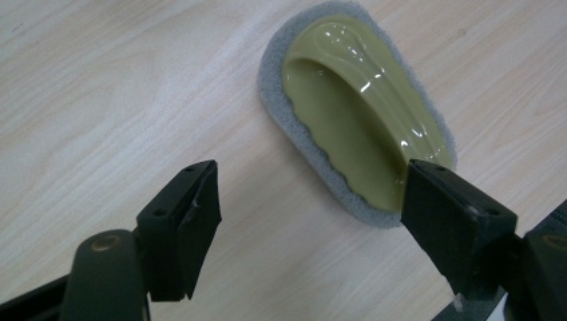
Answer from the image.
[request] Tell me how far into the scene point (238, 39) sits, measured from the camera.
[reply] 170 millimeters
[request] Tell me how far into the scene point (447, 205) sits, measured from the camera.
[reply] 78 millimeters
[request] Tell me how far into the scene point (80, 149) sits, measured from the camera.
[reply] 161 millimeters
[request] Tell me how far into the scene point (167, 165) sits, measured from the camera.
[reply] 170 millimeters
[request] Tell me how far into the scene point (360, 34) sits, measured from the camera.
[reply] 129 millimeters
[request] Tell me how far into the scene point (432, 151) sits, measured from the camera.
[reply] 132 millimeters
